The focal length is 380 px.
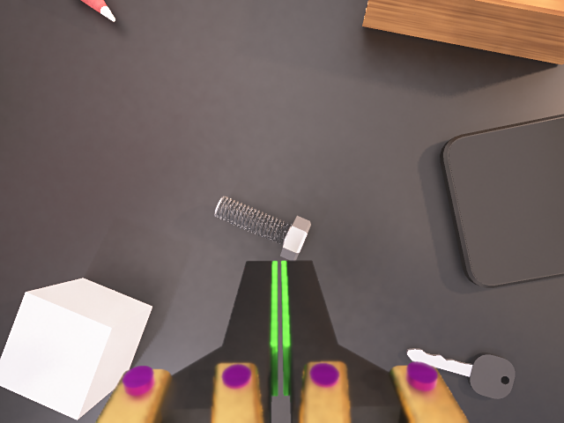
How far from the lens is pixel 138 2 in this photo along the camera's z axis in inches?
8.13

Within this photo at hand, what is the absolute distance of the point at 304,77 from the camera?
0.651 feet

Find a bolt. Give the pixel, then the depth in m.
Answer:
(265, 226), 0.185 m

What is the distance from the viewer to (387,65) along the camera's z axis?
0.20 meters

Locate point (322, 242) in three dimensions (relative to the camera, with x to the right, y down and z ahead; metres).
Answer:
(0.021, 0.016, 0.195)

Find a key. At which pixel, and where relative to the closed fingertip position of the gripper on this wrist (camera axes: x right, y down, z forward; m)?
(476, 371), offset (0.095, 0.059, 0.082)

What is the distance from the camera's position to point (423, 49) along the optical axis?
19.4cm

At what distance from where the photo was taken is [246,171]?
0.20 metres

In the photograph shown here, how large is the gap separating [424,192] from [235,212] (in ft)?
0.31

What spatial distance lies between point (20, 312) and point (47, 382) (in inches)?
1.26

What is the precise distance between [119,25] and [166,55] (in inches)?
1.25

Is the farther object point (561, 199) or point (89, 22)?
point (89, 22)

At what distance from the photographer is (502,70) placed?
0.626 ft

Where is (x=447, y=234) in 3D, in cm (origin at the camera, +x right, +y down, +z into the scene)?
(8.3, 1.2, 19.1)

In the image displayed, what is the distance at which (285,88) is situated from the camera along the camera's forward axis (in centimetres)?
19.9

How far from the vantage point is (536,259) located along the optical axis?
0.587ft

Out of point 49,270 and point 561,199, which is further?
point 49,270

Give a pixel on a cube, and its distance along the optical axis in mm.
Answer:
(71, 345), 161 mm

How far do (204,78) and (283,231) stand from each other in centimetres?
9.3
